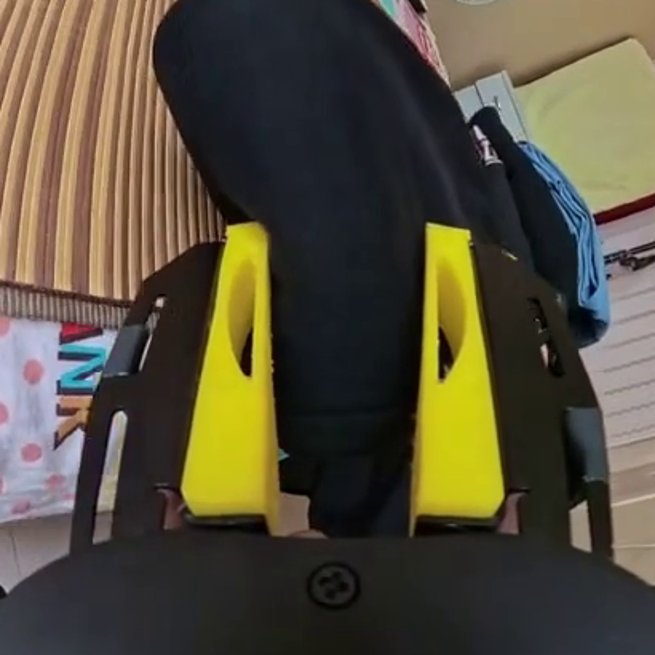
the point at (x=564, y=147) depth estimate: 199.3 cm
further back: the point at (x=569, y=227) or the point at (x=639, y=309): The point at (x=639, y=309)
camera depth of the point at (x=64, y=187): 18.5 cm
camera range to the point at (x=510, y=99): 203.4 cm
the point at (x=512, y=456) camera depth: 7.2 cm
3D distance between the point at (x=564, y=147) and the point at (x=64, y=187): 240.2 cm
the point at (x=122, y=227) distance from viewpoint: 21.2 cm
